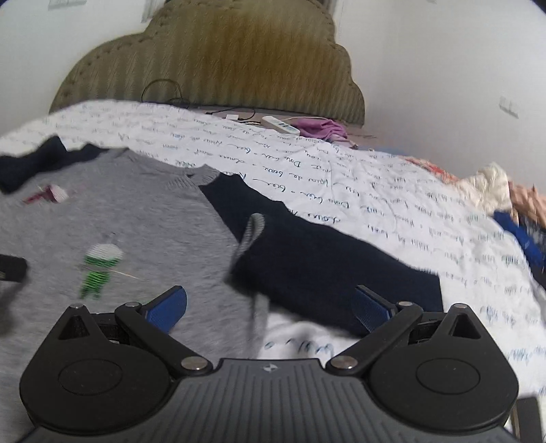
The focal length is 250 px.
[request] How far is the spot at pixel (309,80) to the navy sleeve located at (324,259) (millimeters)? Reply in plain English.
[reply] The vector from the spot at pixel (309,80) to the navy sleeve located at (324,259) has a length of 1505 mm.
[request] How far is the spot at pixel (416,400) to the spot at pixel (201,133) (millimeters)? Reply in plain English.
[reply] The vector from the spot at pixel (416,400) to the spot at pixel (201,133) has a length of 580 mm.
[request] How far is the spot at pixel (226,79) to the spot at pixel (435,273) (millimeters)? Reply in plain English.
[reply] The vector from the spot at pixel (226,79) to the spot at pixel (435,273) has a length of 1206 mm.
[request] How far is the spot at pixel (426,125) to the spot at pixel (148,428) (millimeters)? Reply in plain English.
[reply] The vector from the spot at pixel (426,125) to the spot at pixel (148,428) has a length of 2158 mm.
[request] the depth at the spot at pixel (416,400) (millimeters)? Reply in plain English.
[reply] The camera is separated from the spot at pixel (416,400) by 38 mm.
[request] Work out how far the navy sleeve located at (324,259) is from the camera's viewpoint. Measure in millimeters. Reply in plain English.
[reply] The camera is separated from the navy sleeve located at (324,259) by 230 mm.
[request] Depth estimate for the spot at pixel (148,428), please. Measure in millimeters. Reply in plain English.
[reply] The distance between the lens and the spot at pixel (148,428) is 32 mm.
